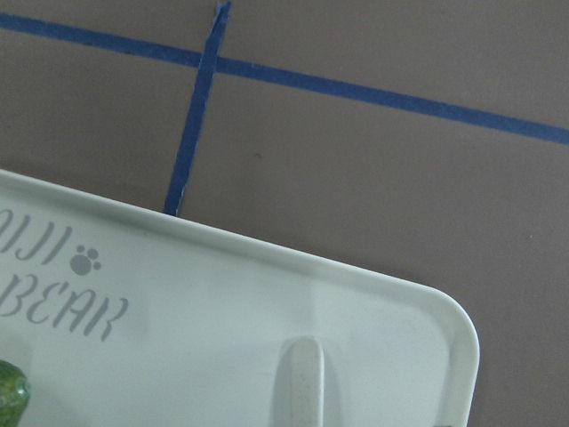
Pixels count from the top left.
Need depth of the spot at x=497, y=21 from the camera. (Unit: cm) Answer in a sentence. Along the camera's viewing axis, the spot at x=497, y=21 is 24.8 cm out.
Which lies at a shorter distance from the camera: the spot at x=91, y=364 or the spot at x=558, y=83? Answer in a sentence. Between the spot at x=91, y=364 and the spot at x=558, y=83, the one more in the foreground is the spot at x=91, y=364.
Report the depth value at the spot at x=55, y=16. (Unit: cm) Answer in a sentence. The estimated depth of the spot at x=55, y=16 from the camera is 23.6 cm.
